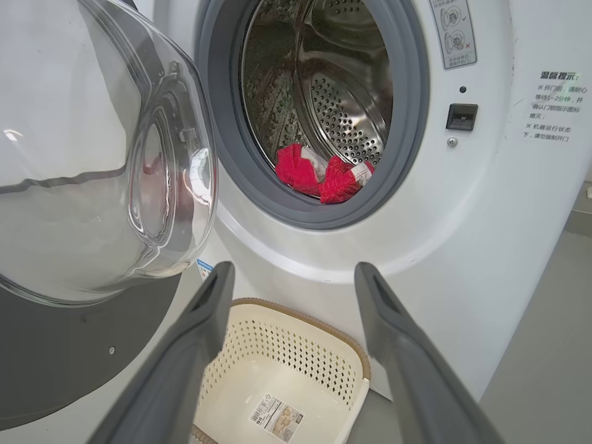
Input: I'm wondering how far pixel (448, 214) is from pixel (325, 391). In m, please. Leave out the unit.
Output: 0.389
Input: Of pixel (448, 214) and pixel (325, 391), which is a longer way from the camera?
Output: pixel (325, 391)
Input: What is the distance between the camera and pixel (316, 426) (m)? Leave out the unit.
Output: 0.486
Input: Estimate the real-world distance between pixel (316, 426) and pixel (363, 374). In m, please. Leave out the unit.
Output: 0.143
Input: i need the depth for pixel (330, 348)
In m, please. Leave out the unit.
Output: 0.502
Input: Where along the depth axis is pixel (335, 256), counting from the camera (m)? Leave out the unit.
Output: 0.451
